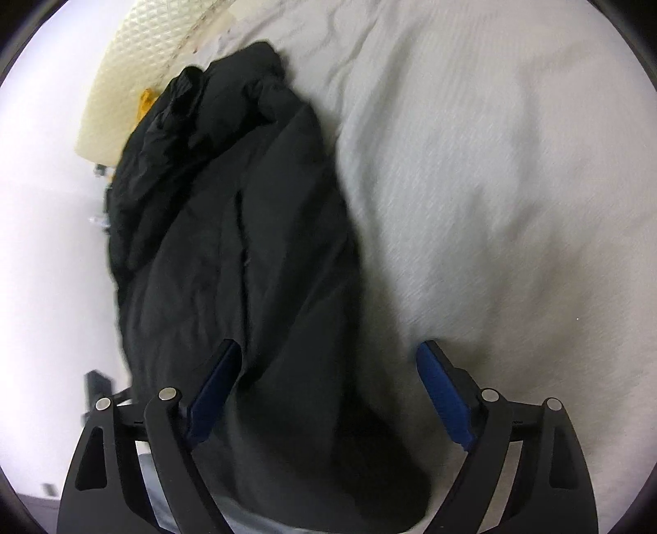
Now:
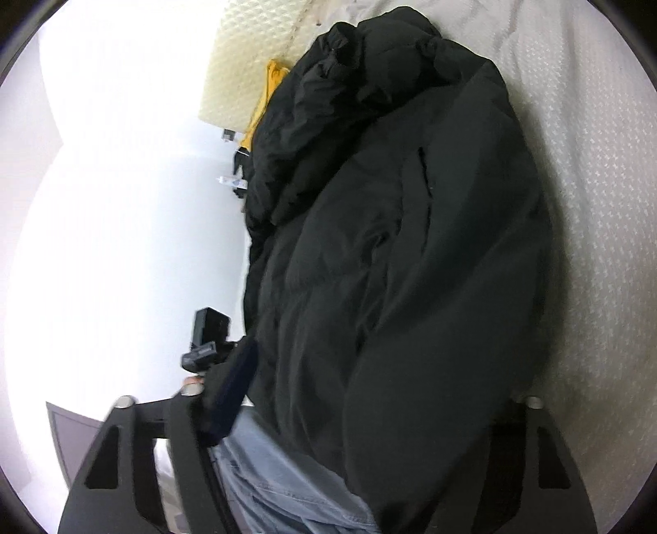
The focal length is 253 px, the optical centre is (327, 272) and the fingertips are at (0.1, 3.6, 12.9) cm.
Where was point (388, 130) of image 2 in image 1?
[215, 174]
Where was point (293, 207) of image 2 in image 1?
[144, 253]
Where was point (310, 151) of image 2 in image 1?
[151, 199]
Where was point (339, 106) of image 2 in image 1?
[172, 155]
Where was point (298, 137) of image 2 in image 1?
[140, 186]
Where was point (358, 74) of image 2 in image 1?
[192, 121]
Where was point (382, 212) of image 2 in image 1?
[205, 260]
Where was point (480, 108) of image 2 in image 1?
[283, 156]
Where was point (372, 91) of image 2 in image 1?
[200, 139]
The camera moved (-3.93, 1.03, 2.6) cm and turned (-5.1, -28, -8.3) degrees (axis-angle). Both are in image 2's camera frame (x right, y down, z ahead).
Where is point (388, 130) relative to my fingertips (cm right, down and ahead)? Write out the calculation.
In image 1: (215, 174)
Lens distortion: too large to triangulate
Estimated depth ~ 21.3 cm
Right of the camera ~ 5.9 cm
Down from the camera ~ -13.9 cm
Offset = (right, down, depth) - fingertips = (5.9, -13.9, 21.3) - (0.1, 3.6, 12.9) = (5.8, -17.5, 8.4) cm
Between the fingers? no
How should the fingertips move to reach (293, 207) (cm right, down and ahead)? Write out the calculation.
In image 1: (144, 253)
Lens distortion: too large to triangulate
Estimated depth ~ 35.5 cm
Right of the camera ~ -4.9 cm
Down from the camera ~ -9.4 cm
Offset = (right, down, depth) - fingertips = (-4.9, -9.4, 35.5) - (0.1, 3.6, 12.9) = (-5.0, -13.0, 22.6) cm
Between the fingers? no
